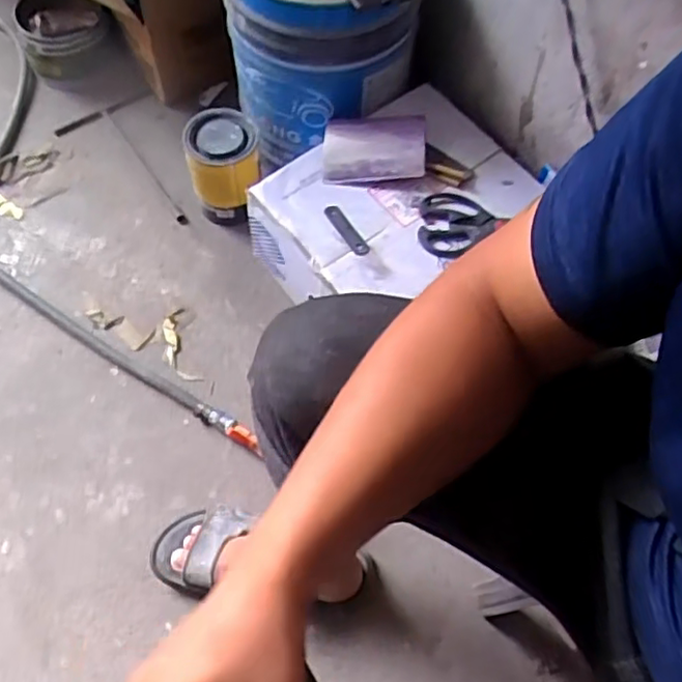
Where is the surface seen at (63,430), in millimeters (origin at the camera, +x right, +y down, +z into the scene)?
(-387, 125, 935)

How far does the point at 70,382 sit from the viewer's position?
967 mm

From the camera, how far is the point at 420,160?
920 millimetres

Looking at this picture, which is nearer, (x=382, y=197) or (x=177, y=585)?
(x=177, y=585)

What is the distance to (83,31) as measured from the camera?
1.157 m

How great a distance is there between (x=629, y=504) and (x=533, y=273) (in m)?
0.164

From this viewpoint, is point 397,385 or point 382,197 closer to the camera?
point 397,385

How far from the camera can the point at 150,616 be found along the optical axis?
823mm

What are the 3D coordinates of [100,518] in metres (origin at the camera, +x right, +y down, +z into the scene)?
(-0.312, 0.230, 0.868)

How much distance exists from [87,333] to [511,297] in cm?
78.5

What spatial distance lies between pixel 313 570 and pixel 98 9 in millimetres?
1070

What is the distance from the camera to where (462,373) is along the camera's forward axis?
36.5 cm

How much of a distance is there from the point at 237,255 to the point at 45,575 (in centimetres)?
52.8

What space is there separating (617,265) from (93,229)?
0.956 m

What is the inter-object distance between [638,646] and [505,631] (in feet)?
1.468

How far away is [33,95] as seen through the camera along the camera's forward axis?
1.285 m

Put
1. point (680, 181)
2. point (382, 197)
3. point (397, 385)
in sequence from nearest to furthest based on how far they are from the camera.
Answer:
point (680, 181)
point (397, 385)
point (382, 197)

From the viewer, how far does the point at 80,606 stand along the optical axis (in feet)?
2.719

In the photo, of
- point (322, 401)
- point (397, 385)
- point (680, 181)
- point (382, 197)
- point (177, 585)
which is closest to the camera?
point (680, 181)

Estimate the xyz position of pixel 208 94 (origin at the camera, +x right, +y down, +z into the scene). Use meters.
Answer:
(-0.252, -0.470, 1.277)

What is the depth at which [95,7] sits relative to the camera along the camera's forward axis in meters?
1.097

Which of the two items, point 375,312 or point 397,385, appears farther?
point 375,312

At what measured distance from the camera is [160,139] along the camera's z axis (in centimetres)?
124.2
